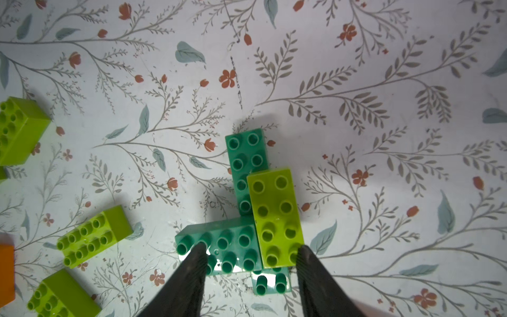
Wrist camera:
Input: Estimate the straight-line distance from the gripper tips to the joined bricks at [274, 217]. Roughly is fine.
Output: about 3 cm
